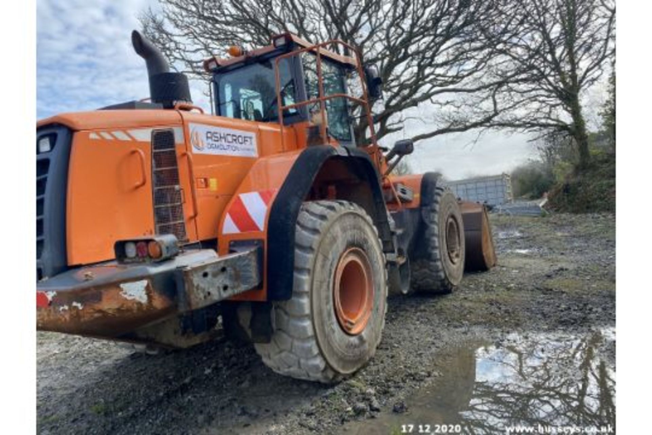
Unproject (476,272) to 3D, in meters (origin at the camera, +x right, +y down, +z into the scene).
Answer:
(2.23, 0.81, 6.97)

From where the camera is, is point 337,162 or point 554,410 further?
point 337,162

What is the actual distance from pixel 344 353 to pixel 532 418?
124 cm

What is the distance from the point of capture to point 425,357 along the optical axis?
12.2 ft

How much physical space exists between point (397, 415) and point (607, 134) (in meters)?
18.2

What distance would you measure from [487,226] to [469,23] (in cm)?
770

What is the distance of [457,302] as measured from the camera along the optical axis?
208 inches

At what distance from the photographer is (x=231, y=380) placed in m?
3.63

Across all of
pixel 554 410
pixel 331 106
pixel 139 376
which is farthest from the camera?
pixel 331 106

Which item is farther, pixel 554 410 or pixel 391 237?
pixel 391 237

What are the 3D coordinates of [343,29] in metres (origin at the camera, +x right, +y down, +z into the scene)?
(0.50, -5.28, 13.22)

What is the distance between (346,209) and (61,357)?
3.61 m

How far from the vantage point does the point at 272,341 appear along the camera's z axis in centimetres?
313

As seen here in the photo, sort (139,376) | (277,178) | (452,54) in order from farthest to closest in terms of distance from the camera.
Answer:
(452,54), (139,376), (277,178)

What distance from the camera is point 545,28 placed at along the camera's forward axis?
12.9 meters

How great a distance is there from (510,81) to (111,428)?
13.7 m

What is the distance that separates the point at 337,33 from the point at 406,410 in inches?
481

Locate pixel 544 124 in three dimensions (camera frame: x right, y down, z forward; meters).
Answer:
(7.17, -3.05, 15.45)

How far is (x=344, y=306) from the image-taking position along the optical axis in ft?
12.3

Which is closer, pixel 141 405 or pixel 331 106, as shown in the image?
pixel 141 405

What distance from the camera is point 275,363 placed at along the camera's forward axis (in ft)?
10.4

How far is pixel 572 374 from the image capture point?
3217mm

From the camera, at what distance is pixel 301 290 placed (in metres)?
3.04
